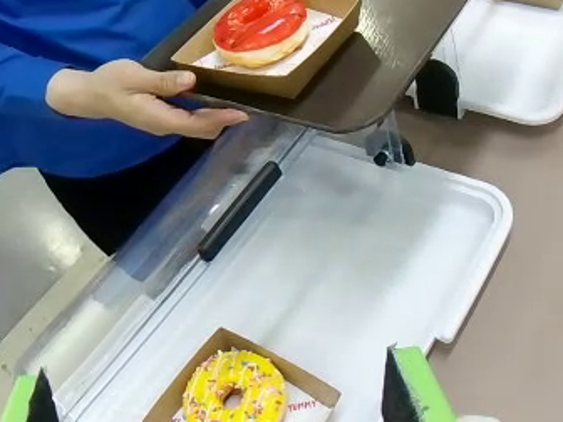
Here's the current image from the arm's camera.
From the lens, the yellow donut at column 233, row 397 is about 20.7 inches away.
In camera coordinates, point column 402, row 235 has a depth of 24.7 inches.
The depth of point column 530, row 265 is 22.4 inches.
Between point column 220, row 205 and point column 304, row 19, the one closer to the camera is point column 304, row 19.
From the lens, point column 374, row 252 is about 24.5 inches away.
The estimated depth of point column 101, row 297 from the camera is 24.9 inches.
